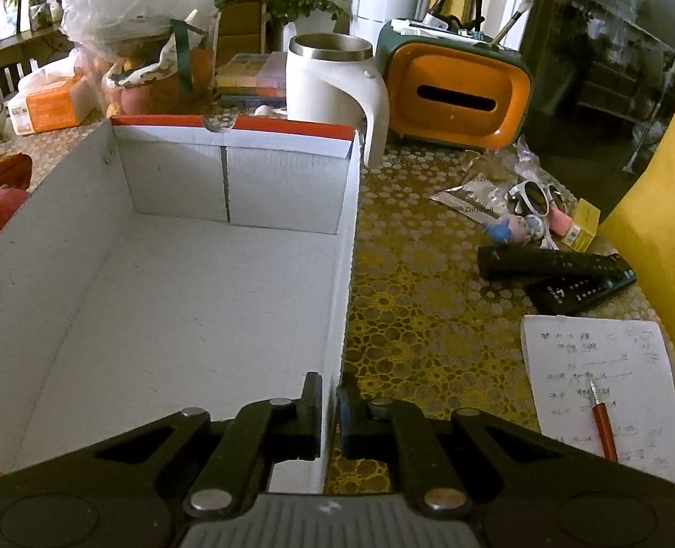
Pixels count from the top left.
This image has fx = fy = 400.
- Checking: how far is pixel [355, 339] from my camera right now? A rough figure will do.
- approx. 29 centimetres
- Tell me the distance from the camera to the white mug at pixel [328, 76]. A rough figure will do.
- approx. 37 centimetres
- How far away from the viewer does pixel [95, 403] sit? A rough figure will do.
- approx. 22 centimetres
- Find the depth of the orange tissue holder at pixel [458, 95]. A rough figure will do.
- approx. 44 centimetres
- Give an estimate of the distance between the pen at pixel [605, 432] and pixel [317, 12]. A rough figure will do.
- approx. 176 centimetres
